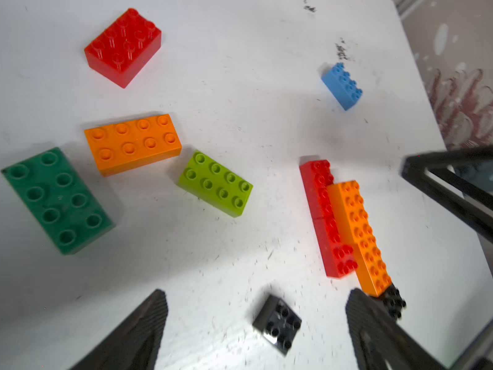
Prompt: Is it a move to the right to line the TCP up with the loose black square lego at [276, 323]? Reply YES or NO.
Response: YES

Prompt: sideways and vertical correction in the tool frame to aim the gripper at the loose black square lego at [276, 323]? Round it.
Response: The sideways and vertical offset from the gripper's axis to the loose black square lego at [276, 323] is 1 inch to the right and 4 inches down.

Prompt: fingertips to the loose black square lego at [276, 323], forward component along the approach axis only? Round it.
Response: The axial distance from the jaws to the loose black square lego at [276, 323] is 2 inches.

